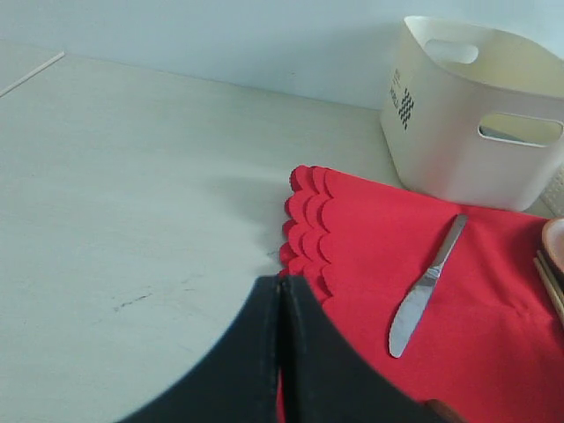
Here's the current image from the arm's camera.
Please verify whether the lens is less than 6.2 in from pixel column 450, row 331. No.
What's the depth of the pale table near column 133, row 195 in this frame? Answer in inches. About 16.7 in.
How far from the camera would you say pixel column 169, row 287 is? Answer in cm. Maybe 34.1 cm.
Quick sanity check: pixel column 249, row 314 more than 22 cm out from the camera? No.
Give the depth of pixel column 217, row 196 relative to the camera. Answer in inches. It's about 17.4 in away.
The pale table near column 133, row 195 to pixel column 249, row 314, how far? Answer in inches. About 14.2 in apart.
